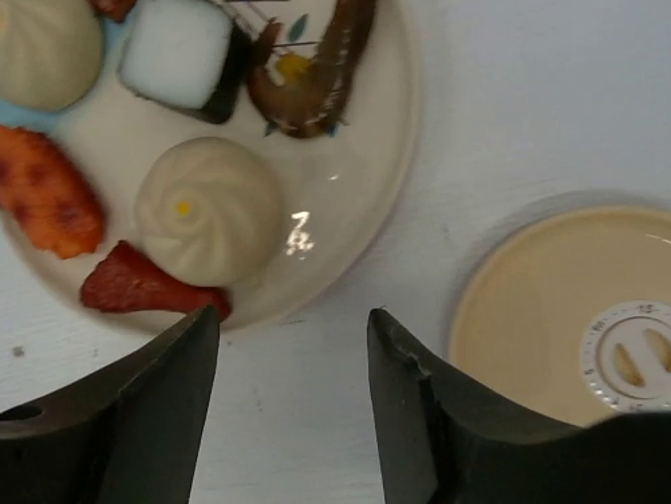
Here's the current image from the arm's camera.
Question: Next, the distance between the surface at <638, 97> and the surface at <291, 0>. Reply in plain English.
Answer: Roughly 5.7 inches.

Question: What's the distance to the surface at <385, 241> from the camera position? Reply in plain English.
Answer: Approximately 8.8 inches.

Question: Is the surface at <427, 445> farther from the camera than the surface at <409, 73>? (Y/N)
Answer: N

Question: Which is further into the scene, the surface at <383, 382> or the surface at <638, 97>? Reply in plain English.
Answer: The farther one is the surface at <638, 97>.

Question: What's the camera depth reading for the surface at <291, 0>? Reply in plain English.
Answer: Somewhere near 8.9 inches.

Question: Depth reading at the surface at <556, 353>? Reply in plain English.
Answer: Somewhere near 8.0 inches.

